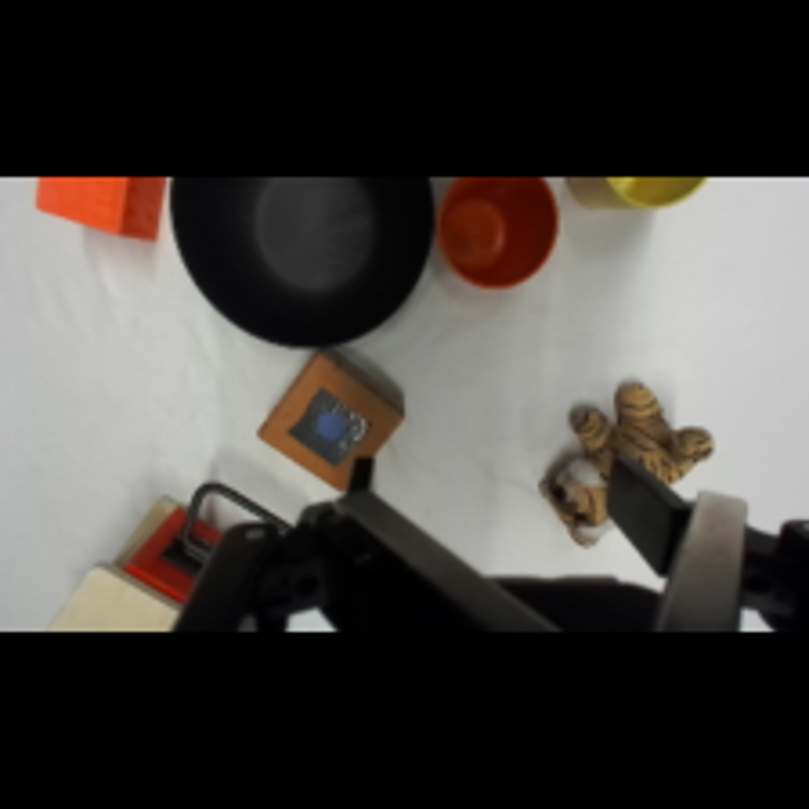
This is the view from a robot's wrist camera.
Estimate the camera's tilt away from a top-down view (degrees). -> 14
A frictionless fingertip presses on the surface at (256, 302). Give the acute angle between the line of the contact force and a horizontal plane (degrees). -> 27
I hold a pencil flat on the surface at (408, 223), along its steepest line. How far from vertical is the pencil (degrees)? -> 32
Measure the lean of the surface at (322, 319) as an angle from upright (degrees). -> 33
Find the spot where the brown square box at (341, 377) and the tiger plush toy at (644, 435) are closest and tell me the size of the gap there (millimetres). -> 148
